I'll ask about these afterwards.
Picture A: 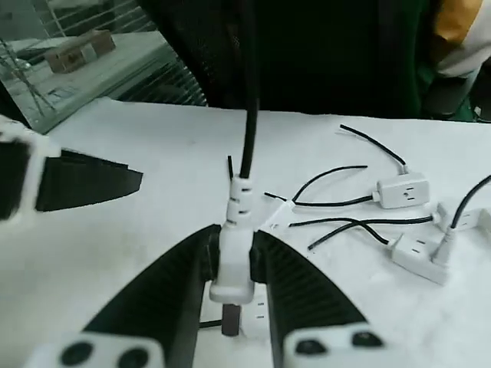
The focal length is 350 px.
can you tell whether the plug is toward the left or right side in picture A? Right
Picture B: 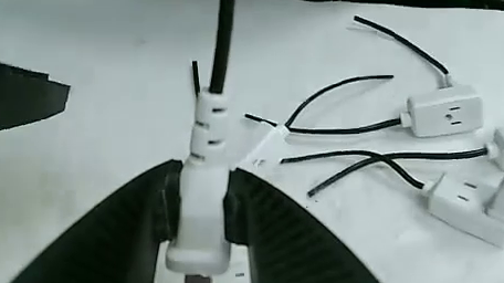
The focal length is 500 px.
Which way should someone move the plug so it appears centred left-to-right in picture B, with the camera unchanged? Left
